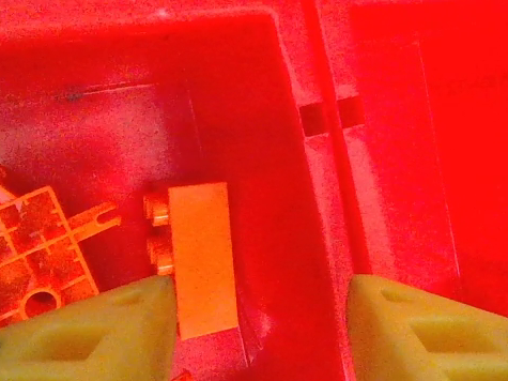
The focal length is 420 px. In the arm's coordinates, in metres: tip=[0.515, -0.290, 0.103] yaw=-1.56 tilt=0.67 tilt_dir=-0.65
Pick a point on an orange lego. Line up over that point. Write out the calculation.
Orange lego: pixel (14, 261)
Where the gripper would land: (202, 260)
Offset right in the picture ≈ -0.053 m
Offset up in the picture ≈ 0.002 m
Picture right, in the arm's axes = (cos(yaw), sin(yaw)) = (cos(-1.56), sin(-1.56)) = (0.011, -1.000)
Picture up, in the arm's axes = (-sin(yaw), cos(yaw)) = (1.000, 0.011)
Move = offset right * picture right + offset up * picture up = -0.053 * (0.011, -1.000) + 0.002 * (1.000, 0.011) = (0.001, 0.053) m
Goal = tip + move = (0.515, -0.290) + (0.001, 0.053) = (0.516, -0.237) m
Length of the move = sqrt(0.001^2 + 0.053^2) = 0.053 m
Lined up before the move (within 0.02 m)? 0.053 >= 0.02, so no
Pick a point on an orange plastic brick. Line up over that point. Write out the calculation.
Orange plastic brick: pixel (187, 215)
Where the gripper would land: (202, 260)
Offset right in the picture ≈ -0.005 m
Offset up in the picture ≈ 0.014 m
Picture right, in the arm's axes = (cos(yaw), sin(yaw)) = (cos(-1.56), sin(-1.56)) = (0.011, -1.000)
Picture up, in the arm's axes = (-sin(yaw), cos(yaw)) = (1.000, 0.011)
Move = offset right * picture right + offset up * picture up = -0.005 * (0.011, -1.000) + 0.014 * (1.000, 0.011) = (0.014, 0.005) m
Goal = tip + move = (0.515, -0.290) + (0.014, 0.005) = (0.529, -0.285) m
Length of the move = sqrt(0.014^2 + 0.005^2) = 0.015 m
Lined up before the move (within 0.02 m)? 0.015 < 0.02, so yes
